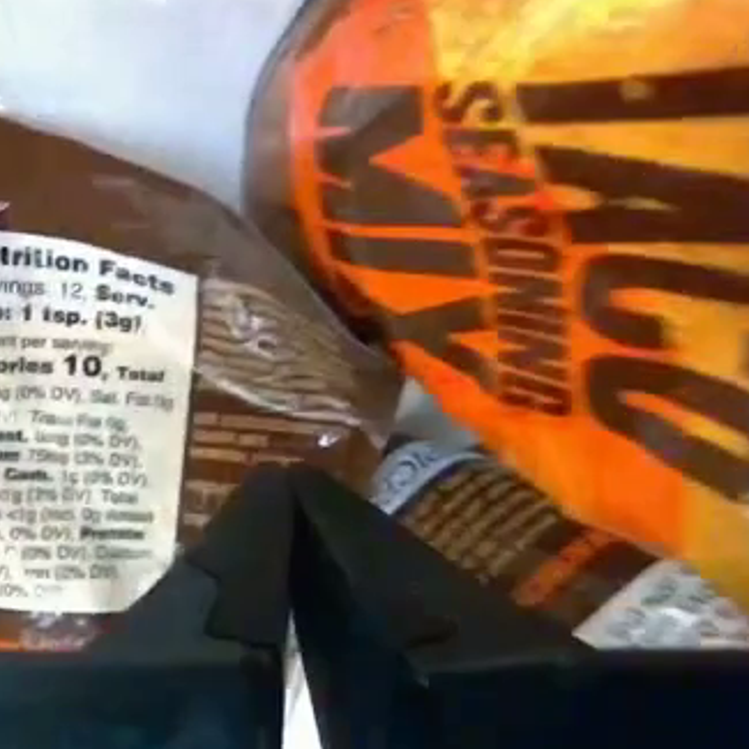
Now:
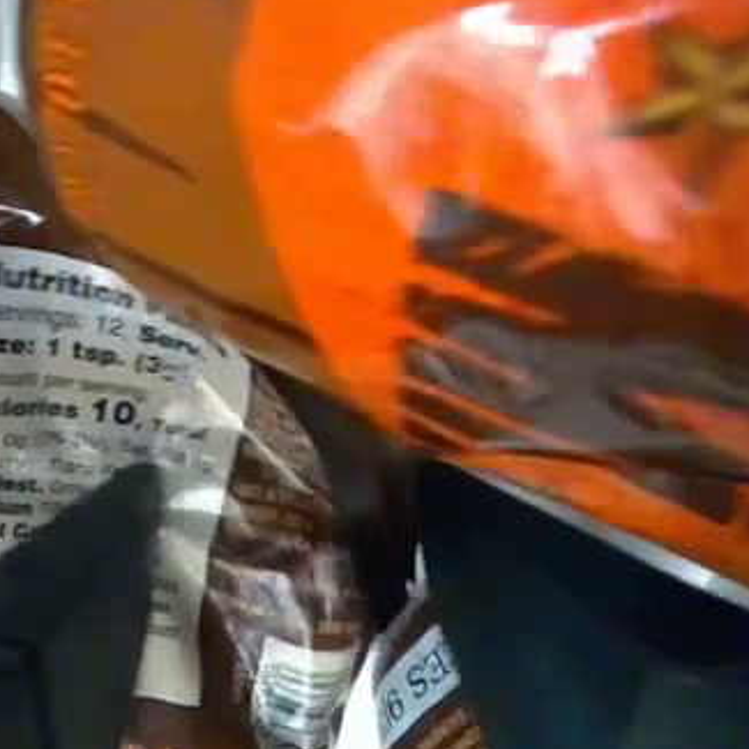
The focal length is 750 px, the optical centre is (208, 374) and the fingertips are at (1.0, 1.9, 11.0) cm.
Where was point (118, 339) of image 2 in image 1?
[79, 301]
